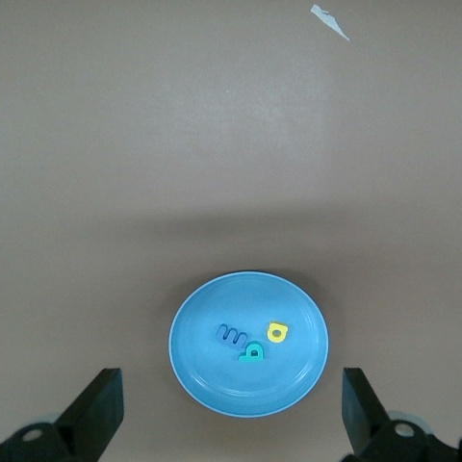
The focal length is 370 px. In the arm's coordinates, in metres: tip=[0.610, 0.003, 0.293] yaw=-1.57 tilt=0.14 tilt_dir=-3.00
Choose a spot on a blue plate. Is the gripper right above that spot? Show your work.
Blue plate: at (248, 342)
Spot straight below the gripper: (243, 230)
Error right in the image ≈ 0.003 m
Error up in the image ≈ -0.146 m
Image right, in the arm's axes = (cos(yaw), sin(yaw)) = (cos(-1.57), sin(-1.57)) = (0.001, -1.000)
Image up, in the arm's axes = (-sin(yaw), cos(yaw)) = (1.000, 0.001)
Move = error right × image right + error up × image up = 0.003 × (0.001, -1.000) + (-0.146) × (1.000, 0.001) = (-0.146, -0.003) m
New position = tip + move = (0.610, 0.003) + (-0.146, -0.003) = (0.464, 0.000) m
Distance to move = √((-0.146)² + (-0.003)²) = 0.146 m
Lined up (within 0.02 m)? 0.146 ≥ 0.02, so no
